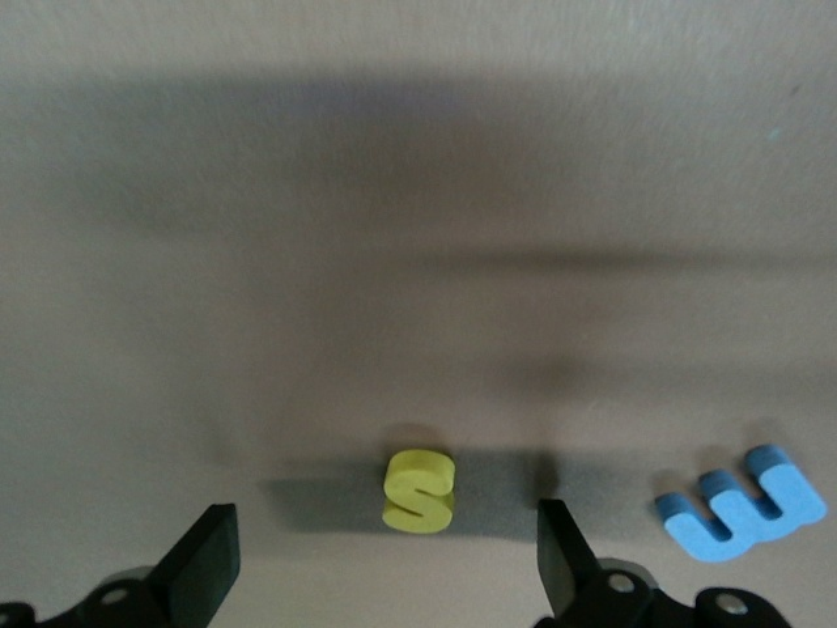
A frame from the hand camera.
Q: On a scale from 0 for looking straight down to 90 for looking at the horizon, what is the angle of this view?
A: 27 deg.
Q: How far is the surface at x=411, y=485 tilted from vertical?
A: 86 deg.
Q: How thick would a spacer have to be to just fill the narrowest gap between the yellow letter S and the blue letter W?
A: 5.5cm.
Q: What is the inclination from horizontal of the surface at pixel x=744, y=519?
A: 3 deg.
